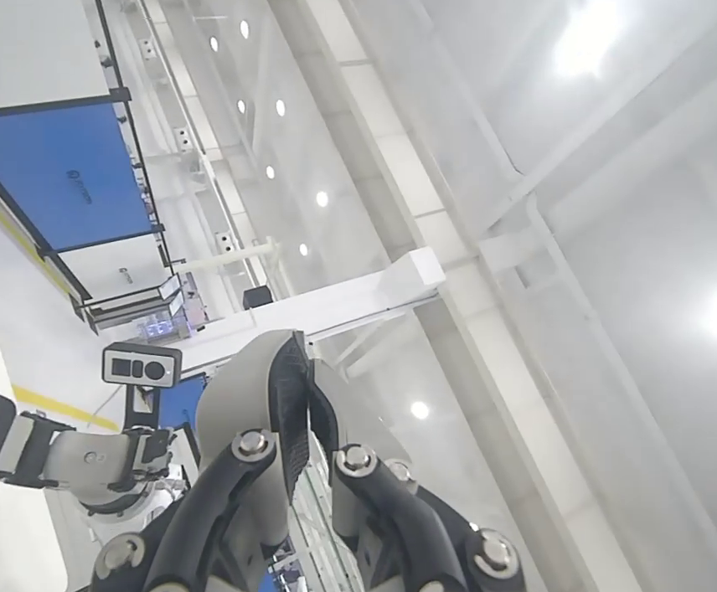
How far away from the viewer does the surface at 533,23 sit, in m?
It's roughly 2.512 m from the lens.
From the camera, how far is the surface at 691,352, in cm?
The camera is 218.8 cm from the surface at 691,352.
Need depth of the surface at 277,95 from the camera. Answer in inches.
It's about 166.0 in away.
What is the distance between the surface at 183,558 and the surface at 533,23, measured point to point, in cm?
Roughly 306.7 cm.
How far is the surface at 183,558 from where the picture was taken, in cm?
5.7 cm from the camera.
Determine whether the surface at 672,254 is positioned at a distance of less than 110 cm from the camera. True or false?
False.
